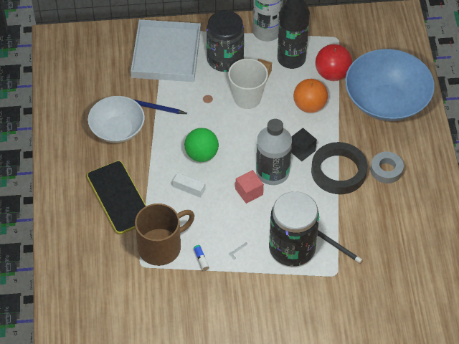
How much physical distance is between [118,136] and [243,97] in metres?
0.259

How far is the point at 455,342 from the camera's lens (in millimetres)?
2290

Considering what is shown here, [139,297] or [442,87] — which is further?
[442,87]

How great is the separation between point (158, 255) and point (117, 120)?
348 mm

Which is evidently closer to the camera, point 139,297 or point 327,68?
point 139,297

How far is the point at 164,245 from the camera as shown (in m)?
2.322

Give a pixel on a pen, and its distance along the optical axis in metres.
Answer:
[161,107], 2.575 metres

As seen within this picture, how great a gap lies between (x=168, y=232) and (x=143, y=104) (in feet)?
1.003

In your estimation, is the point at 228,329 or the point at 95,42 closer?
the point at 228,329

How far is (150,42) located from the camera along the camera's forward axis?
2.680m

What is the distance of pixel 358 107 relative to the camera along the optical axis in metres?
2.528

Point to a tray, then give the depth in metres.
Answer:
(166, 50), 2.668 metres

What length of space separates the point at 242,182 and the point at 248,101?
20.1 centimetres

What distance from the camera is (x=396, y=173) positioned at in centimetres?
247.5

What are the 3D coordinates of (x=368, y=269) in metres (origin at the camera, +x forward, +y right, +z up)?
(2.374, 0.257, -0.181)

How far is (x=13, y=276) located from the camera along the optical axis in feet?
10.834

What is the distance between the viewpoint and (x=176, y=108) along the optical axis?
258.5 cm

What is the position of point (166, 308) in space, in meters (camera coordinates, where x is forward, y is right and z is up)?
(2.326, -0.115, -0.248)

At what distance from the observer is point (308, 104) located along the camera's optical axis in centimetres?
253.7
